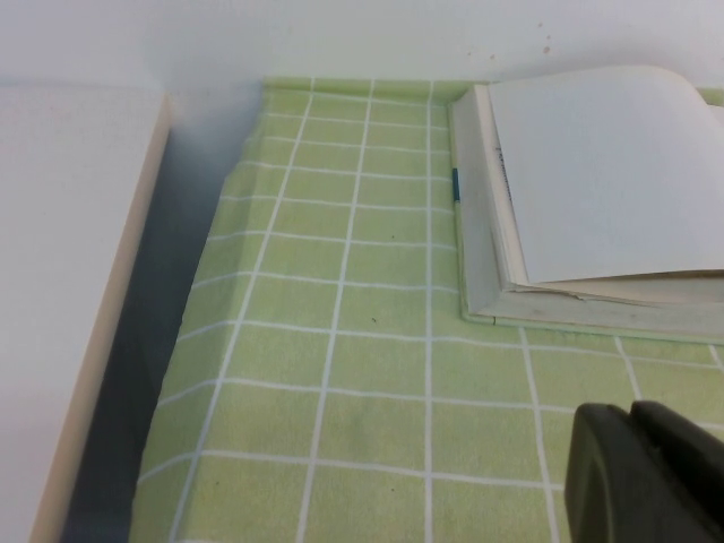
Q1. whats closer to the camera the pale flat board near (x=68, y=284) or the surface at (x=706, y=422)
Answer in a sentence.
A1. Of the surface at (x=706, y=422) and the pale flat board near (x=68, y=284), the one nearer the lens is the surface at (x=706, y=422).

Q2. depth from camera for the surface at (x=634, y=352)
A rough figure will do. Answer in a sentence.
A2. In this image, the depth of the surface at (x=634, y=352) is roughly 38 centimetres.

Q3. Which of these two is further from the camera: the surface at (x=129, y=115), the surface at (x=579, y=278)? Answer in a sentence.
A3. Comparing the surface at (x=129, y=115) with the surface at (x=579, y=278), the object at greater depth is the surface at (x=129, y=115).

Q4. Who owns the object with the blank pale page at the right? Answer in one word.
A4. Unknown

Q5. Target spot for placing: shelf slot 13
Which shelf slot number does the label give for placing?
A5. The label gives shelf slot 13.

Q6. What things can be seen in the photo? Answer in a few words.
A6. Checked cloth, open book, pale panel, dark gripper

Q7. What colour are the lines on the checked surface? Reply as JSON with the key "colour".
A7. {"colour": "white"}

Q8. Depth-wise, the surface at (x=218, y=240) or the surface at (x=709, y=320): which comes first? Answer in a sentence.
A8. Of the surface at (x=218, y=240) and the surface at (x=709, y=320), the lower depth value goes to the surface at (x=709, y=320).

